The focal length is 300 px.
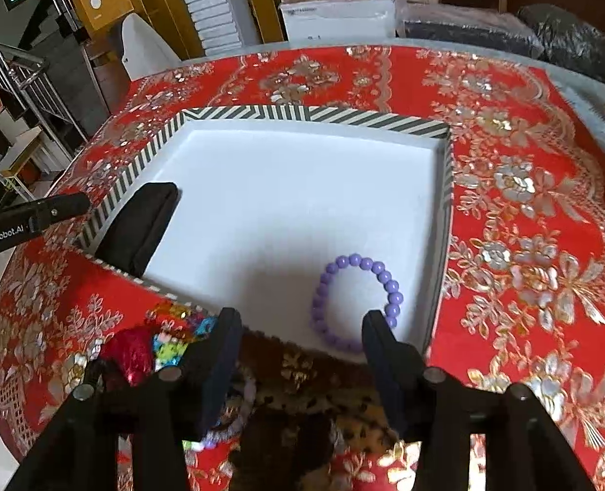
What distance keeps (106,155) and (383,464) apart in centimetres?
54.8

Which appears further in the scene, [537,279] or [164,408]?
[537,279]

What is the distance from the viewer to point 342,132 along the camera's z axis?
301 mm

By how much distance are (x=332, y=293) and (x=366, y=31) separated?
0.61 m

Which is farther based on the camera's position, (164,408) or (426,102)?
(426,102)

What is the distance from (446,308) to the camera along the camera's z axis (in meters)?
0.19

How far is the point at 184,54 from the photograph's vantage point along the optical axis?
100.9cm

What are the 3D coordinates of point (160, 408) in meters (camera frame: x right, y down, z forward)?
(-0.035, 0.040, 0.060)

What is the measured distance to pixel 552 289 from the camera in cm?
17.8

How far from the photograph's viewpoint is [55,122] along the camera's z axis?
5.334 feet

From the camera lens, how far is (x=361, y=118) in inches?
11.01

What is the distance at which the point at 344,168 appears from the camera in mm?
281

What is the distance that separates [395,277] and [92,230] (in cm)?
30.1

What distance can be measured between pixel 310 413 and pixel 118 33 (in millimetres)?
1359

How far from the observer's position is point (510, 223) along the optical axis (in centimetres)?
21.8

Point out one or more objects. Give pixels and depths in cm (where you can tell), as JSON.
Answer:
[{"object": "cushion", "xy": [142, 224], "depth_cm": 25.9}, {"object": "leopard-print pouch", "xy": [312, 395], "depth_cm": 16.3}, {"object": "purple bracelet", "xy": [354, 301]}, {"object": "red flowered cloth", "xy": [535, 207], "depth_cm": 21.9}]

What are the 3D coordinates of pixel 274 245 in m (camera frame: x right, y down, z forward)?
(-0.023, 0.000, 0.247)

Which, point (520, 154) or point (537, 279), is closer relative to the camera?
point (537, 279)
